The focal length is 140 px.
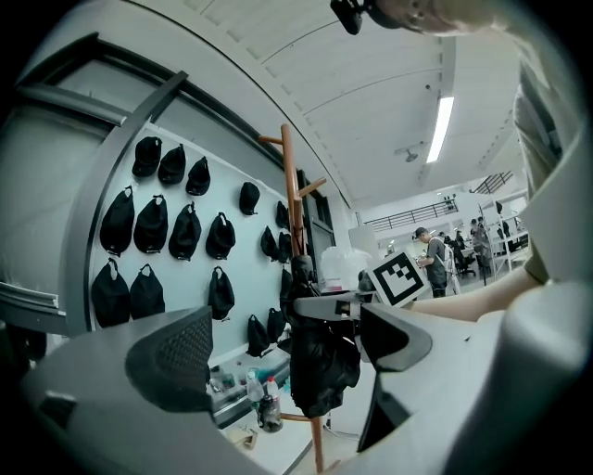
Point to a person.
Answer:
[433, 255]

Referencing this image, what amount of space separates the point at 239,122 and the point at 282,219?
990mm

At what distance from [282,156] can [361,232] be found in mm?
1682

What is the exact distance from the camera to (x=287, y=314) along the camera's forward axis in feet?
0.67

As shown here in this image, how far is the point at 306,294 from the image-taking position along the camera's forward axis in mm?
216

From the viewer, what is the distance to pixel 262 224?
1066mm

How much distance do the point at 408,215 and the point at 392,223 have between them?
66.2cm

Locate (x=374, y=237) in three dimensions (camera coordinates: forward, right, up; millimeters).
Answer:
(2067, 1282, 6)

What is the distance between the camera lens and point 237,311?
71.7 centimetres

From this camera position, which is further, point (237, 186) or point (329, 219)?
point (329, 219)

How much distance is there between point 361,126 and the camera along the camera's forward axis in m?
1.42

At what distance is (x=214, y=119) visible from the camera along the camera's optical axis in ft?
2.87

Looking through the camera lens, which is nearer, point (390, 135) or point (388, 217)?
point (390, 135)

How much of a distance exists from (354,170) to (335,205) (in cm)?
74.5

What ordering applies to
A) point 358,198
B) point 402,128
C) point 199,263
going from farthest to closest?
1. point 358,198
2. point 402,128
3. point 199,263

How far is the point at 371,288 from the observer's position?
0.543ft

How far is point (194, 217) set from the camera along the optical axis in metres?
0.59

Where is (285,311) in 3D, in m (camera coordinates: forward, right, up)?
(0.205, -0.014, -0.115)

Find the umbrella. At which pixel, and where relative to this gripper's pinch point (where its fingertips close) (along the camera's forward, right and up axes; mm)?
(320, 361), offset (62, 31, -135)
